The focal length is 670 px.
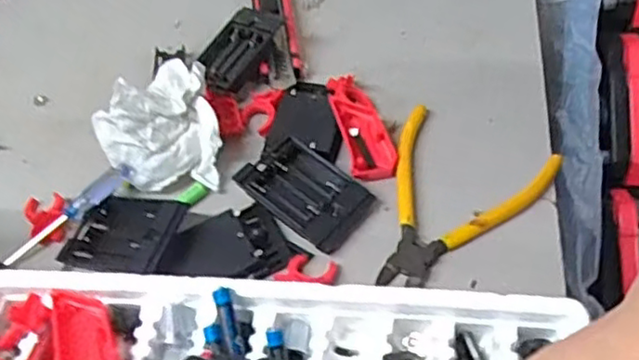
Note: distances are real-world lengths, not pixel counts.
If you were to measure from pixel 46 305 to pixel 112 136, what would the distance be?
0.409 ft

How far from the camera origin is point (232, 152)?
1.581ft

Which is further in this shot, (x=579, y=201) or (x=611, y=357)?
(x=579, y=201)

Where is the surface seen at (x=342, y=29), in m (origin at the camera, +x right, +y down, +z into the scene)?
(0.019, -0.127, 0.559)

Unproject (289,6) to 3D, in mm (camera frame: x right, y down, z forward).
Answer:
(-25, -146, 561)

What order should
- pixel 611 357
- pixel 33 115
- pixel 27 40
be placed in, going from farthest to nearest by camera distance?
pixel 27 40 > pixel 33 115 > pixel 611 357

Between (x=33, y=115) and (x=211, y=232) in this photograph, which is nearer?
(x=211, y=232)

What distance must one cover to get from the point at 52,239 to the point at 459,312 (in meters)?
0.277

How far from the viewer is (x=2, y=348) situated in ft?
1.276

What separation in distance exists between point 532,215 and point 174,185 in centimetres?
24.2

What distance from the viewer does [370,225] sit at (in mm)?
433

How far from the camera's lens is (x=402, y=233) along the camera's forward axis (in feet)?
1.399

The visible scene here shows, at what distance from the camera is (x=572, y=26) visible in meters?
0.579

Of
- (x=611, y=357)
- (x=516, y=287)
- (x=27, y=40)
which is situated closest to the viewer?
(x=611, y=357)

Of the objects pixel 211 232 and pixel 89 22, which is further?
pixel 89 22

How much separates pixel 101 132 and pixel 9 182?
0.307 feet

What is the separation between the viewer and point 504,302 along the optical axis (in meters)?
0.352

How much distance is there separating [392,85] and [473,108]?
64mm

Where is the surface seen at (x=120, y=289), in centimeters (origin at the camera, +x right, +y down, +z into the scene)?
(-11.4, 6.3, 38.1)

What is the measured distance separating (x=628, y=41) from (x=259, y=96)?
35.7 cm

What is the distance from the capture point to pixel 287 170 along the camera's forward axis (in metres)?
0.459

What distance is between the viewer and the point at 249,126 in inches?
19.52

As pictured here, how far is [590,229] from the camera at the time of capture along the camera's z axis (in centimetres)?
56.5
